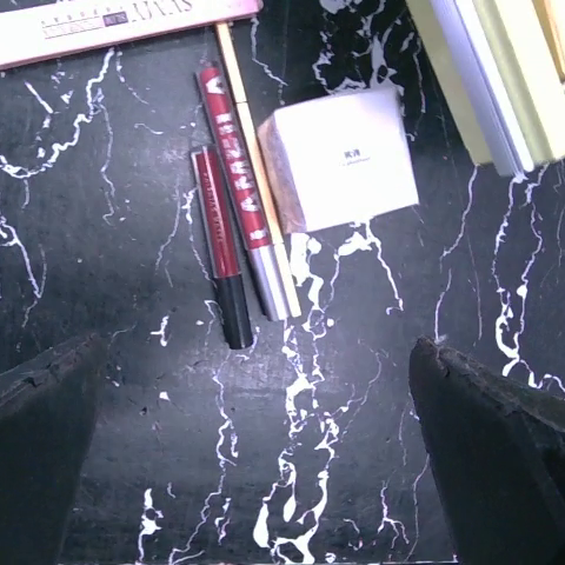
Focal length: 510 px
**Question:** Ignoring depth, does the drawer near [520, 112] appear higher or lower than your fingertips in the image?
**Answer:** Higher.

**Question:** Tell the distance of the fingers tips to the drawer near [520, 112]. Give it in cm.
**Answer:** 11

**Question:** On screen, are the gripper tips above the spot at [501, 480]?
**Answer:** Yep.

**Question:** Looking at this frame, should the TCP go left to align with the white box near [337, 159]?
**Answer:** Nope.

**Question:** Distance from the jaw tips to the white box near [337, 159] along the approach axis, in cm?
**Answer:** 11

